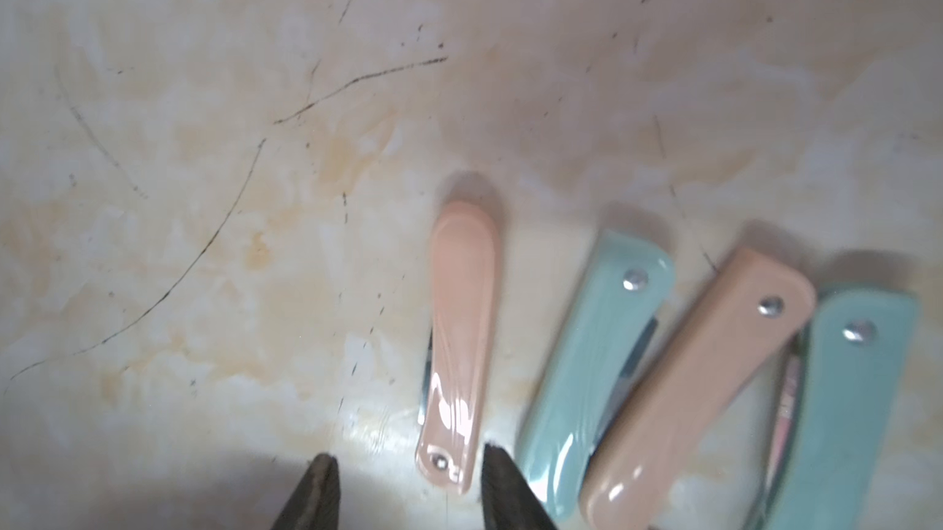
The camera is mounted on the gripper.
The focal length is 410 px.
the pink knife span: 10.5cm.
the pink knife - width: 2.1cm.
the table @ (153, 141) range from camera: 16.8cm.
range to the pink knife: 14.3cm.
